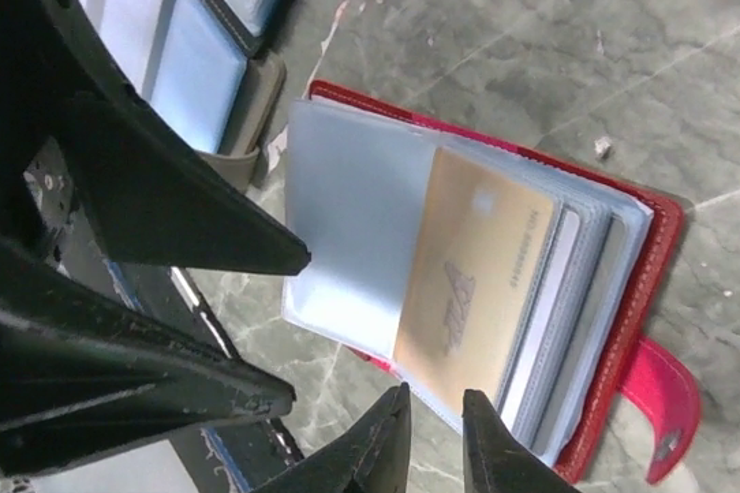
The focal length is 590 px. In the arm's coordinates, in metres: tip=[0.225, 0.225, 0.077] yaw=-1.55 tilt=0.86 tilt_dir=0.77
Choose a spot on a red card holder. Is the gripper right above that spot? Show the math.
Red card holder: pixel (641, 372)
Spot straight below the gripper: (536, 351)
Gap right in the picture ≈ 0.027 m
Gap up in the picture ≈ -0.006 m
Picture right, in the arm's axes = (cos(yaw), sin(yaw)) = (cos(-1.55), sin(-1.55)) = (0.021, -1.000)
Picture up, in the arm's axes = (-sin(yaw), cos(yaw)) = (1.000, 0.021)
Move = gap right × picture right + gap up × picture up = 0.027 × (0.021, -1.000) + (-0.006) × (1.000, 0.021) = (-0.005, -0.027) m
Goal = tip + move = (0.225, 0.225) + (-0.005, -0.027) = (0.220, 0.198) m
Distance to move = √((-0.005)² + (-0.027)²) = 0.027 m
Lined up (within 0.02 m)? 0.027 ≥ 0.02, so no
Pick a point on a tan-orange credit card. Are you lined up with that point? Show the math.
Tan-orange credit card: pixel (488, 217)
Spot straight below the gripper: (536, 351)
Gap right in the picture ≈ -0.020 m
Gap up in the picture ≈ 0.040 m
Picture right, in the arm's axes = (cos(yaw), sin(yaw)) = (cos(-1.55), sin(-1.55)) = (0.021, -1.000)
Picture up, in the arm's axes = (-sin(yaw), cos(yaw)) = (1.000, 0.021)
Move = gap right × picture right + gap up × picture up = -0.020 × (0.021, -1.000) + 0.040 × (1.000, 0.021) = (0.040, 0.021) m
Goal = tip + move = (0.225, 0.225) + (0.040, 0.021) = (0.265, 0.246) m
Distance to move = √(0.040² + 0.021²) = 0.045 m
Lined up (within 0.02 m)? 0.045 ≥ 0.02, so no
